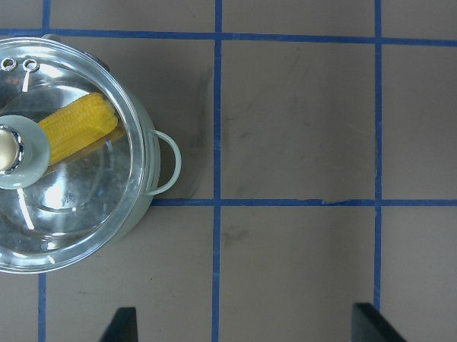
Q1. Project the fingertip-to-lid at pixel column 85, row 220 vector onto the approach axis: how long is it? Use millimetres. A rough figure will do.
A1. Around 270 millimetres to go.

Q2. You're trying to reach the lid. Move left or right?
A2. Left, I think.

